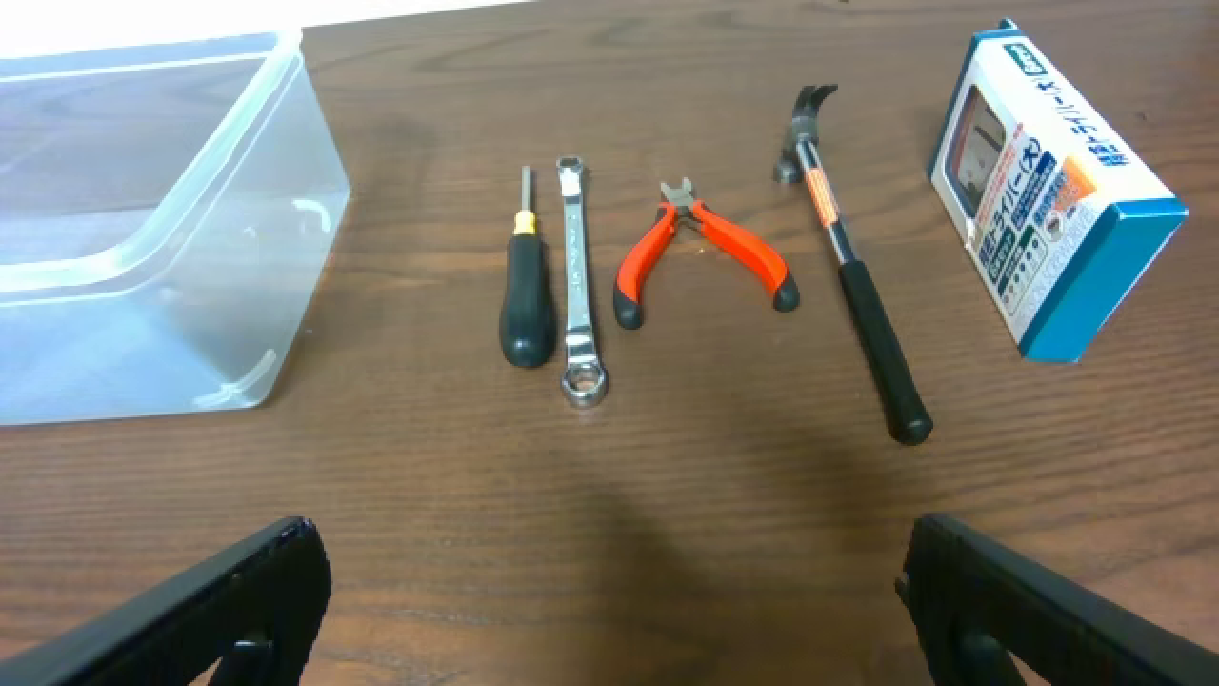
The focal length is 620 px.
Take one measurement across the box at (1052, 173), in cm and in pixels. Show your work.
Physical size ≈ 7.5 cm
Edge pixels: (968, 251), (1105, 125)
Apparent size = √((1105 − 968)² + (251 − 125)²) = 186 px
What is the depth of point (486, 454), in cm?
24.8
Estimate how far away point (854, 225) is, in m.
0.31
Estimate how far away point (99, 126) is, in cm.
33.6
